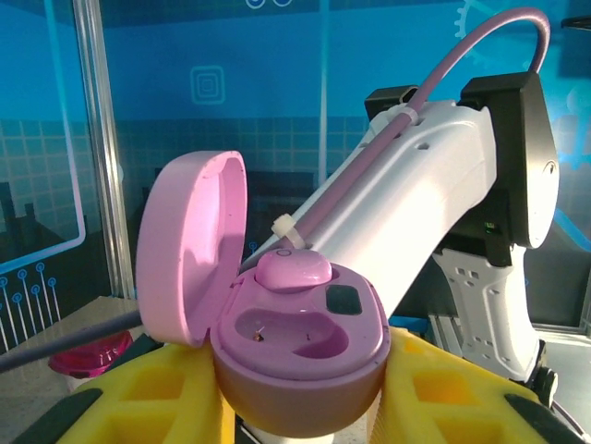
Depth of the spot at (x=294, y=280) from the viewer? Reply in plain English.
The range from the camera to the spot at (x=294, y=280) is 8.8 cm.
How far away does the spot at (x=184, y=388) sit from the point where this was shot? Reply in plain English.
The z-distance from the camera to the spot at (x=184, y=388) is 6.3 cm.
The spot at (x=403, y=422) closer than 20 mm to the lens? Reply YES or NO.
NO
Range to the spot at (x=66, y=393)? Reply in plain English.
The camera sees the spot at (x=66, y=393) at a depth of 53.0 cm.
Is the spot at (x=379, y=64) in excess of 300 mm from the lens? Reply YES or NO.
YES
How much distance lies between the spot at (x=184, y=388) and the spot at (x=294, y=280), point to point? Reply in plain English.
Taking depth into account, the spot at (x=184, y=388) and the spot at (x=294, y=280) are 3.5 cm apart.
